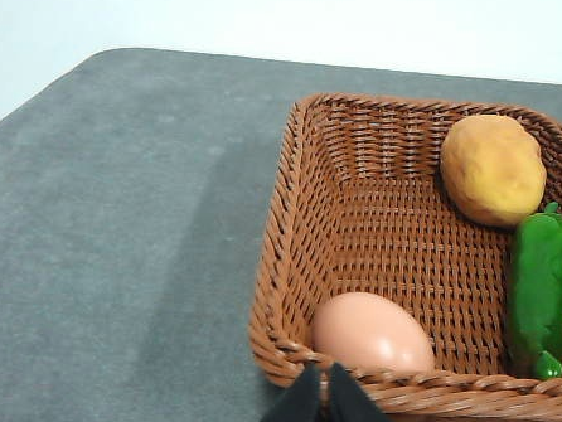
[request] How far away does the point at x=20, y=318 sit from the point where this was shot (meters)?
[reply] 0.304 m
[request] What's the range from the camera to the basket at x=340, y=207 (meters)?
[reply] 0.395 m
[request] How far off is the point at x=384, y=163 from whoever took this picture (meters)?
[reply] 0.431 m
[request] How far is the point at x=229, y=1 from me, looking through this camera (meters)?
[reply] 0.688 m
